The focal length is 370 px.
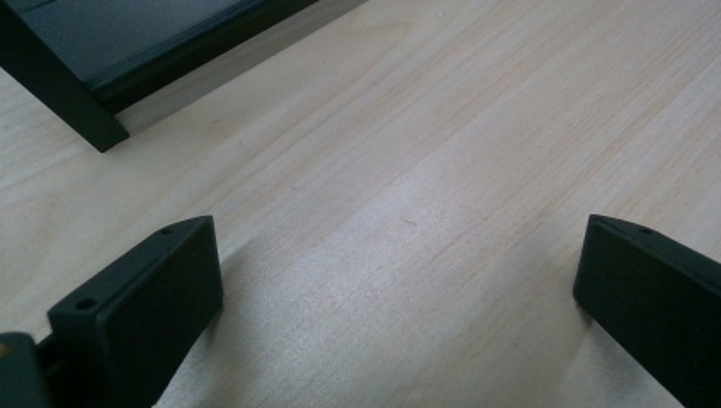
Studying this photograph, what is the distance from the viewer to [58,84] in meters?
0.13

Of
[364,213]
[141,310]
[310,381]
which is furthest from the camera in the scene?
[364,213]

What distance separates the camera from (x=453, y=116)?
16.7 cm

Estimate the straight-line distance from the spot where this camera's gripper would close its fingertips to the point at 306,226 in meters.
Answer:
0.04

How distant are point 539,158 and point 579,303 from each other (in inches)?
2.55

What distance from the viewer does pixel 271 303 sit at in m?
0.13

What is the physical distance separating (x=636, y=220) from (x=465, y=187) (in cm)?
6.6

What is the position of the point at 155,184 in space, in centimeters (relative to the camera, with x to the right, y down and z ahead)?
(-8.4, -0.8, 15.2)

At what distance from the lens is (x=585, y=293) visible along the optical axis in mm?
93

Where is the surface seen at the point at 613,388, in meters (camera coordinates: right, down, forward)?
(0.080, 0.058, 0.114)

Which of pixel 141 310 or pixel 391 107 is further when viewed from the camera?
pixel 391 107

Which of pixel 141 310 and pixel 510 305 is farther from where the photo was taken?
pixel 510 305

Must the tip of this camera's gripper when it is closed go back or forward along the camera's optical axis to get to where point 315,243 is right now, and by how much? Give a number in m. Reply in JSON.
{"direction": "forward", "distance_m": 0.026}

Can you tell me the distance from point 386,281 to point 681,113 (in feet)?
0.52

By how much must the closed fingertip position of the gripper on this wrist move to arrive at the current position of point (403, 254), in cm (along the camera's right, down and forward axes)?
(0.6, 1.2, 2.4)

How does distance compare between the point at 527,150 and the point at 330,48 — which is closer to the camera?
the point at 527,150

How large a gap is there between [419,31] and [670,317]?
0.17 metres

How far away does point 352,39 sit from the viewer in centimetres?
19.3

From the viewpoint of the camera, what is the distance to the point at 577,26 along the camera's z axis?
0.20 meters

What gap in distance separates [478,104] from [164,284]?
0.491 feet

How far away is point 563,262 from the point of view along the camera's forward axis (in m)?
0.13

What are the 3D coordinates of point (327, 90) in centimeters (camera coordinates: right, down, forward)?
(-1.5, -5.4, 17.6)

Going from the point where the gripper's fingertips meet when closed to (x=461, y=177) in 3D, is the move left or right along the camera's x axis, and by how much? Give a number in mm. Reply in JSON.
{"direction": "right", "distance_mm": 32}

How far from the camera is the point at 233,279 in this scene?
13.2 centimetres

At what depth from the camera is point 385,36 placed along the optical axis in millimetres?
194

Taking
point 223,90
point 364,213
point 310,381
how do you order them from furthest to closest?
point 223,90 → point 364,213 → point 310,381

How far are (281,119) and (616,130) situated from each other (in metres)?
0.15
